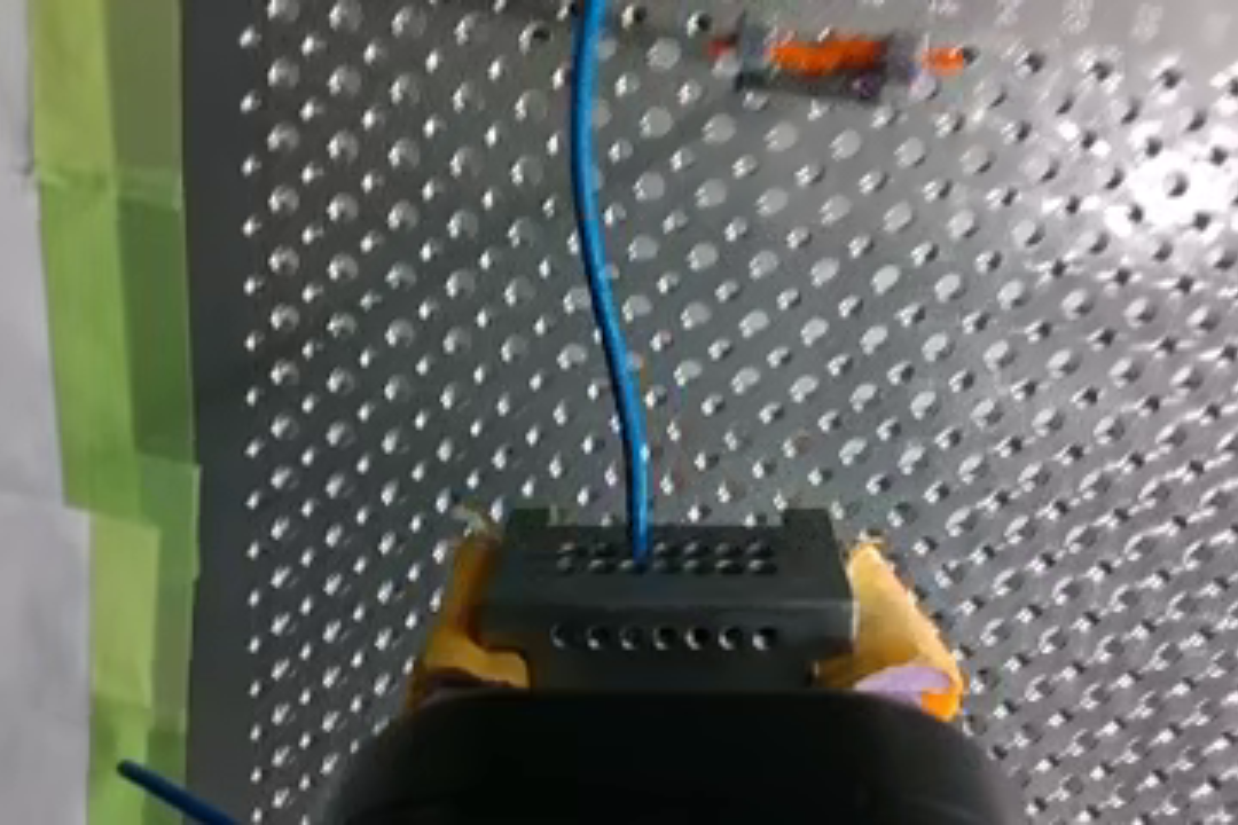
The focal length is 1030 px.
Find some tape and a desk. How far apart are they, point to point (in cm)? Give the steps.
Tape: at (108, 311), depth: about 35.9 cm
Desk: at (1033, 448), depth: about 34.8 cm
Offset across the image: about 31.9 cm
Depth offset = 35.9 - 34.8 = 1.1 cm
Straight-line distance = sqrt(offset across the image^2 + depth offset^2) = sqrt(31.9^2 + 1.1^2) = 31.9 cm
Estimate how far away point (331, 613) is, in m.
0.390
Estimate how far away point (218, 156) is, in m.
0.340
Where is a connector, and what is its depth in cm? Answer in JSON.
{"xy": [665, 603], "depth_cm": 11.5}
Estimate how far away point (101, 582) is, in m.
0.394
